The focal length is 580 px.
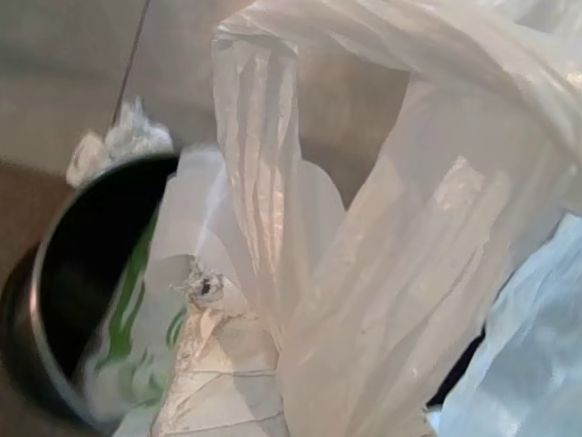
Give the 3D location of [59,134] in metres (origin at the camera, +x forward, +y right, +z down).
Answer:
(0.732, -0.305, -0.111)

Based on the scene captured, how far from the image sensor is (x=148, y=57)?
31.27 inches

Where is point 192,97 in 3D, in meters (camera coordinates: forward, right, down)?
(0.807, -0.141, -0.169)

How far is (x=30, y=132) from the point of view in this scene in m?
0.719

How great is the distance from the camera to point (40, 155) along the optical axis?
28.26 inches

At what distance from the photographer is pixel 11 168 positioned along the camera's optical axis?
27.65 inches

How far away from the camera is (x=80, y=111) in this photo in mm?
748

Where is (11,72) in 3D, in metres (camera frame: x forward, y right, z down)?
(0.724, -0.367, -0.192)

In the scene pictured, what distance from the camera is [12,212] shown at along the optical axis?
693mm

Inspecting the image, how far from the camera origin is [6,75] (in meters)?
0.722

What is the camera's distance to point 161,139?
753 mm

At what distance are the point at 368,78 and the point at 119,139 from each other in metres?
0.396

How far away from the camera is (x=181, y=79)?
0.805 m
